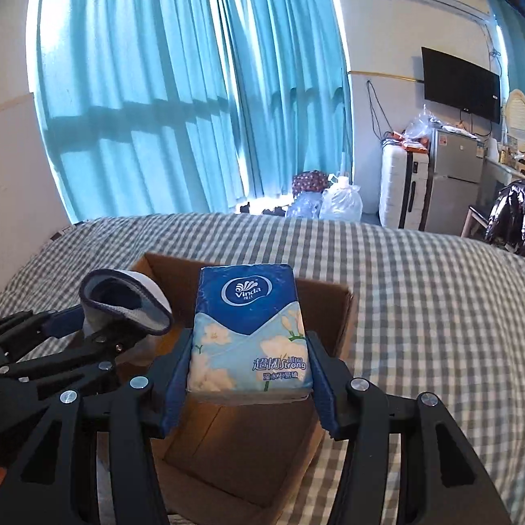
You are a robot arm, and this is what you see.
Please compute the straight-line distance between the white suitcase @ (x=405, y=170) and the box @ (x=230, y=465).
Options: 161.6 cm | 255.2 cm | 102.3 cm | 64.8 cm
161.6 cm
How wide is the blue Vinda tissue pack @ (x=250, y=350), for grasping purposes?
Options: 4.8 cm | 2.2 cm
4.8 cm
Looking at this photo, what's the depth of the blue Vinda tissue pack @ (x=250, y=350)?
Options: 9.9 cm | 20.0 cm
9.9 cm
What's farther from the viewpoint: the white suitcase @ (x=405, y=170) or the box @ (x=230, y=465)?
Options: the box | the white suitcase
the white suitcase
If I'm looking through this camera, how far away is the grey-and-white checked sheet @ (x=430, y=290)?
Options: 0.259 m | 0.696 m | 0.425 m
0.259 m
